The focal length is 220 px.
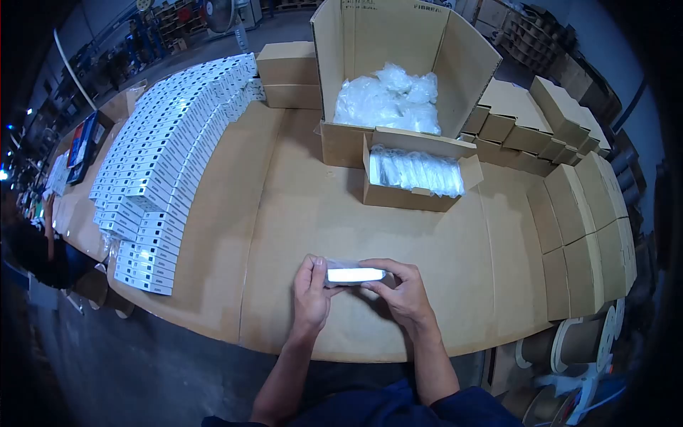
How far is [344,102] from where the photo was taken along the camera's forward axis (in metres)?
0.492

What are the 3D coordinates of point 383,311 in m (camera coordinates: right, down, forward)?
(0.101, 0.206, 0.424)

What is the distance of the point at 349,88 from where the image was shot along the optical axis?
1.647 feet

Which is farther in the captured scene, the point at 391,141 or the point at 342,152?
the point at 342,152

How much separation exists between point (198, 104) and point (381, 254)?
609 mm

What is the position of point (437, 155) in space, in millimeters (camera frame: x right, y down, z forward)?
(225, -131, 441)

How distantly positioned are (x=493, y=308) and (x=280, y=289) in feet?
1.689

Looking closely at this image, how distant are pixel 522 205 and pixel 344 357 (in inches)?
26.49

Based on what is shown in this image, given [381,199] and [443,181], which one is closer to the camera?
[443,181]

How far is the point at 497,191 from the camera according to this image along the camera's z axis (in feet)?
1.757

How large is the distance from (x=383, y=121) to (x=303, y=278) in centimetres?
43.0

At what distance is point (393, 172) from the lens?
17.05 inches

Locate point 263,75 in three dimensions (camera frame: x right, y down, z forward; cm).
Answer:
(-20.6, -39.5, 50.9)

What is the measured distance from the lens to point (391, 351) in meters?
0.382

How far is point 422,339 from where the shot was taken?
319 millimetres

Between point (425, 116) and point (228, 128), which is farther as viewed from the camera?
point (228, 128)

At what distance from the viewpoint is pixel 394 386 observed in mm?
361

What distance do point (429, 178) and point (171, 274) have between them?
64.8 centimetres

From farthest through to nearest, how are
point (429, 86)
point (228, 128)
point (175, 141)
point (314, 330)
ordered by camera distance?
point (228, 128), point (429, 86), point (175, 141), point (314, 330)

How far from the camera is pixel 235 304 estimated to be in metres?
0.414

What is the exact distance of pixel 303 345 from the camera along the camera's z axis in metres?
0.302

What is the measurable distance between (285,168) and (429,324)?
0.484m

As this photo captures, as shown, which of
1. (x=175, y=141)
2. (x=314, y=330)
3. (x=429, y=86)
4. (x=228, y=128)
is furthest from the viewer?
(x=228, y=128)
